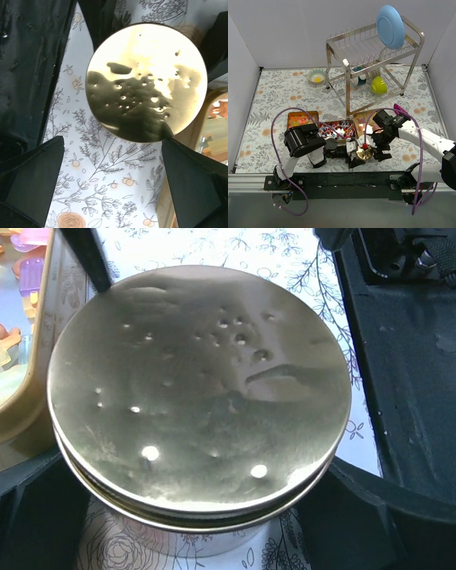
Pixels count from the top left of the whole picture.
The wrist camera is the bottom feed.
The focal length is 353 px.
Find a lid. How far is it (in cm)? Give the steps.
Position in the image: (200, 383)
Endpoints: (48, 391), (350, 391)
Apparent size = 350 − 48 = 302 px
Physical size ≈ 7.6 cm
Depth = focal length × physical size ÷ apparent size = 353 × 7.6 ÷ 302 = 8.9 cm
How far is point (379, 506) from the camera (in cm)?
7.6
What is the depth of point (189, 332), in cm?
9.8
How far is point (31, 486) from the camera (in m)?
0.091
